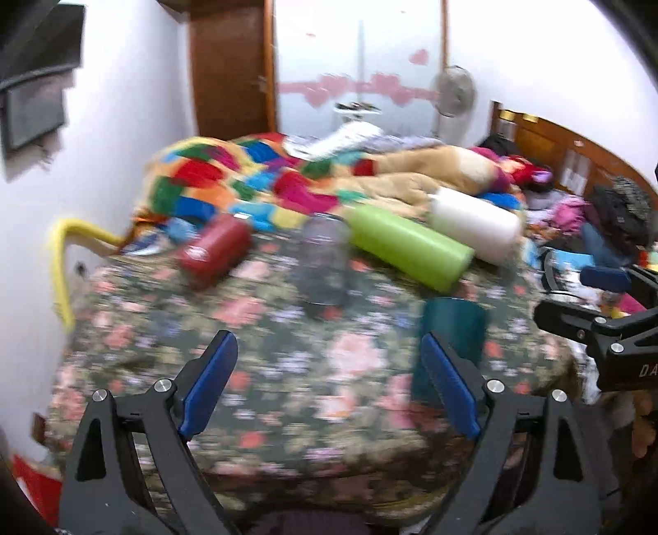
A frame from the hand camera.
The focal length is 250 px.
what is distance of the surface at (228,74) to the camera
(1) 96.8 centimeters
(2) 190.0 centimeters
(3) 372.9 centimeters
2
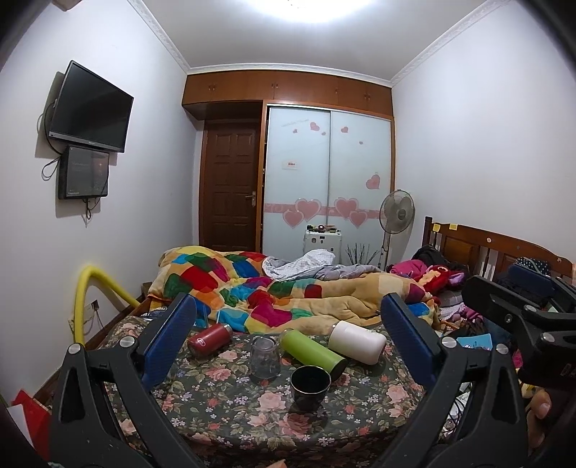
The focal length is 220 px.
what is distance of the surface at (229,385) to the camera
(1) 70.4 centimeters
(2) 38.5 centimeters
2
